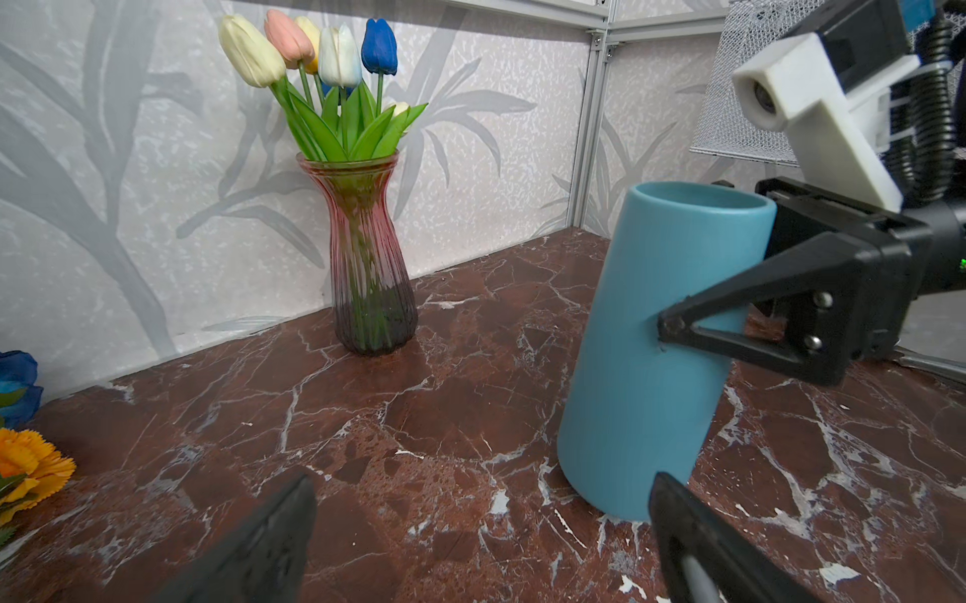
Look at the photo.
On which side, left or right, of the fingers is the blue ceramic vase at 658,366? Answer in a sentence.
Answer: Relative to the end effector, the blue ceramic vase at 658,366 falls on the right.
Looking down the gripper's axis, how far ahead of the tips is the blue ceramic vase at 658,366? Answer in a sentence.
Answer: The gripper's remaining advance to be level with the blue ceramic vase at 658,366 is 3.7 inches.
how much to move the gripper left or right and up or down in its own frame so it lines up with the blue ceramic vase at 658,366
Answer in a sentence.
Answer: Aligning the claw with the blue ceramic vase at 658,366 in gripper coordinates takes 4.1 inches to the right and 1.2 inches down.
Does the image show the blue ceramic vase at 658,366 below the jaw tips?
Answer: No.
